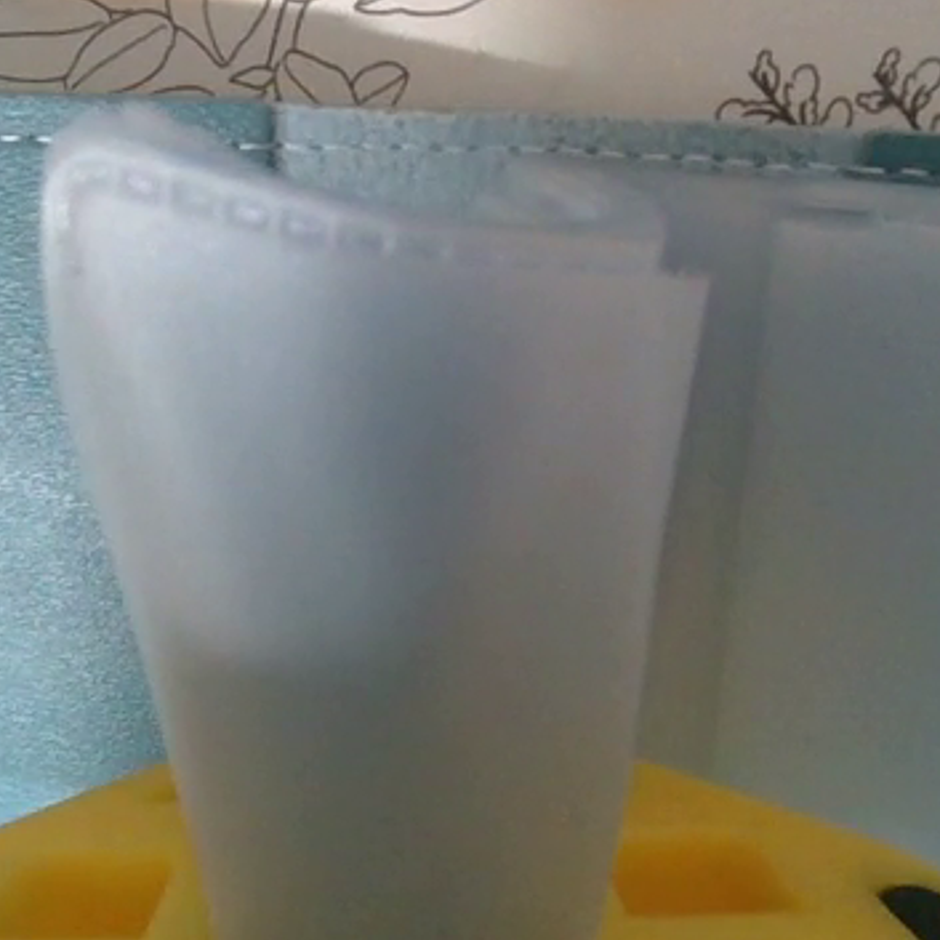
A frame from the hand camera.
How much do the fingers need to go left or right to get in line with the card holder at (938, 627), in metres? Right 0.044 metres.
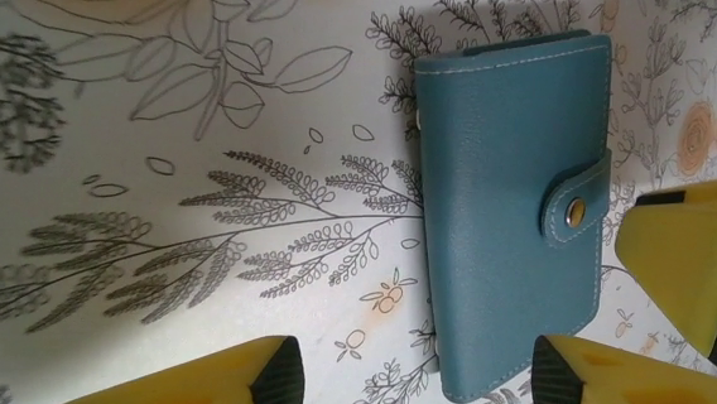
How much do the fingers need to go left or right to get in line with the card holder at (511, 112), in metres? Right 0.026 metres.
